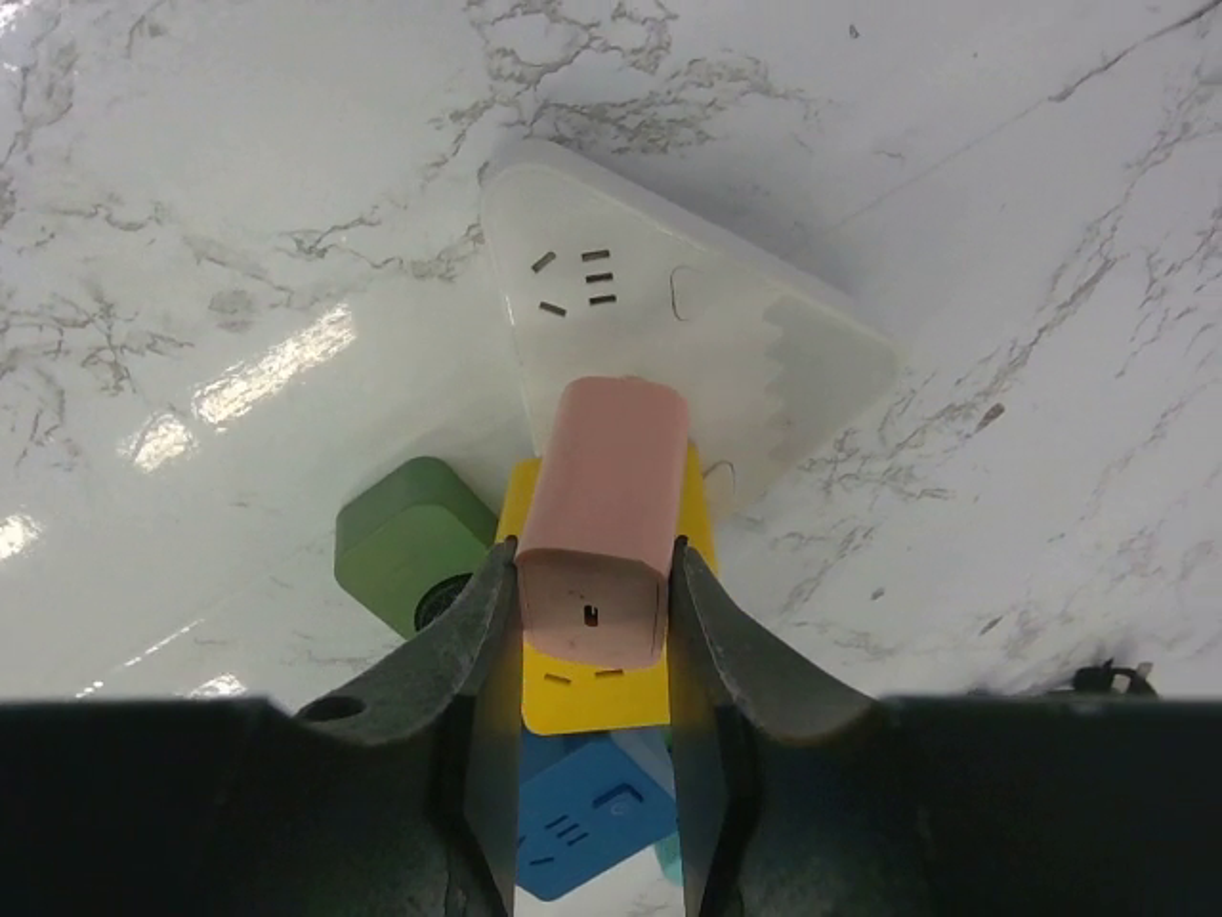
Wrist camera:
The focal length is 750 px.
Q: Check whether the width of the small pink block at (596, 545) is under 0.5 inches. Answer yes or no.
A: no
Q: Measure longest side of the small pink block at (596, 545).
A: about 2.2 inches
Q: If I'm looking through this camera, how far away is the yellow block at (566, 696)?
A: about 8.2 inches
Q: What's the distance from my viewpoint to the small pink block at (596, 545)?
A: about 4.9 inches
